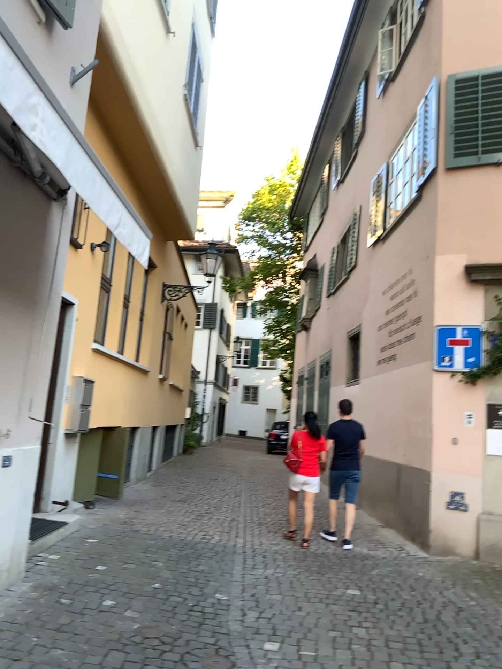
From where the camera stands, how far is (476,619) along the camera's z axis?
4379mm

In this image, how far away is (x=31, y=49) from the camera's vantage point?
3934 millimetres

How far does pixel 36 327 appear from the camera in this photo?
412 cm

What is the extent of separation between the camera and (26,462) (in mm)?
4172

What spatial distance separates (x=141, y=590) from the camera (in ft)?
13.9

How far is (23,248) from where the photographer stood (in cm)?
393

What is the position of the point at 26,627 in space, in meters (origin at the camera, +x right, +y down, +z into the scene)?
(-1.35, 1.81, 3.36)

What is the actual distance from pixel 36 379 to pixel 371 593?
3.28 meters

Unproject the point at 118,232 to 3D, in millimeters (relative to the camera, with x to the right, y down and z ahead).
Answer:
(-877, -628, 3691)

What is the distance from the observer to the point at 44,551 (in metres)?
4.80

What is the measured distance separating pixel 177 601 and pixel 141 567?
76cm

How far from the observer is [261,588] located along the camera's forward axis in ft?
15.1

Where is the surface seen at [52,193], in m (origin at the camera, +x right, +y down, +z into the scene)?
(-1.52, -1.03, 4.28)

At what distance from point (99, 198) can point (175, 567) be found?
335 cm

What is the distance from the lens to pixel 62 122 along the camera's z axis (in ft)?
8.12
